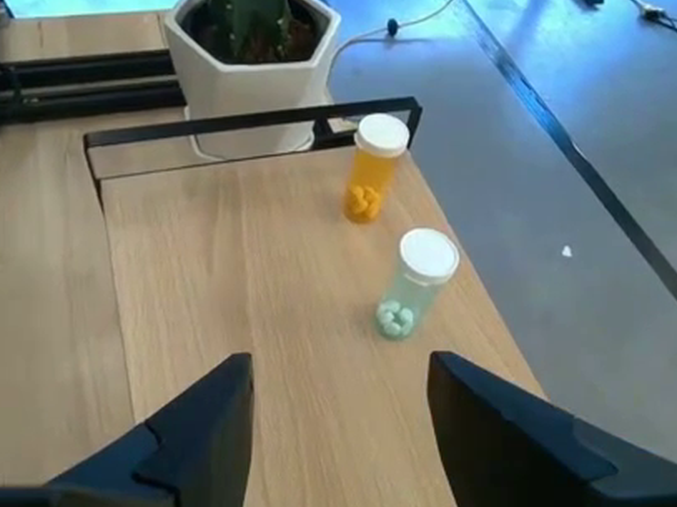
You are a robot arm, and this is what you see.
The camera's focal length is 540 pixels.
Input: gripper has to go left to reach the orange bottle located at x=375, y=170? Reply YES or NO.
Output: NO
Input: What is the forward (approach-axis) distance from the jaw tips to the orange bottle located at x=375, y=170? Roughly is fine. Answer in a sentence.
Output: The orange bottle located at x=375, y=170 is 19cm ahead.
Input: wrist cam: the orange bottle located at x=375, y=170 above or below the jaws' center line, how far
Roughly is fine. Tell me briefly.
Output: Looks like 1cm up.
